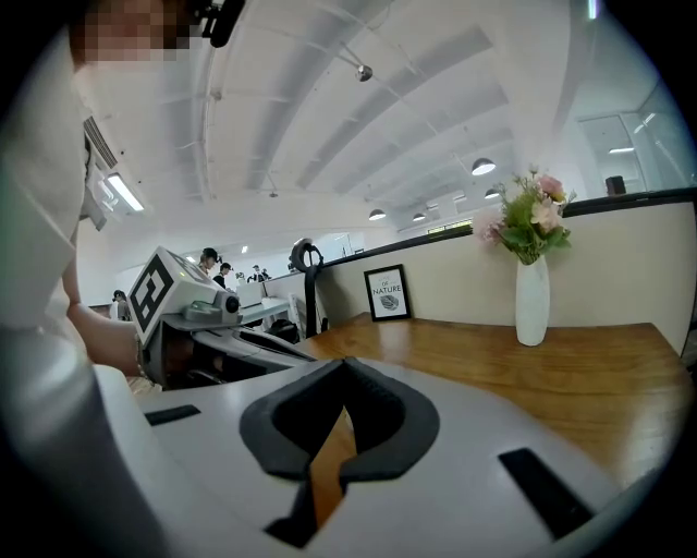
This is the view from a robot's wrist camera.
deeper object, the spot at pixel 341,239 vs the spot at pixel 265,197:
The spot at pixel 341,239
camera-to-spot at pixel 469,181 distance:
4.28 m
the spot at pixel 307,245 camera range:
0.83 m
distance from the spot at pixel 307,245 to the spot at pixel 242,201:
4.31 m
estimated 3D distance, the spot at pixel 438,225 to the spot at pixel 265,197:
5.64 m
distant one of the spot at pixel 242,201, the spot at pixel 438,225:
The spot at pixel 438,225
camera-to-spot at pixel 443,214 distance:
5.10 m
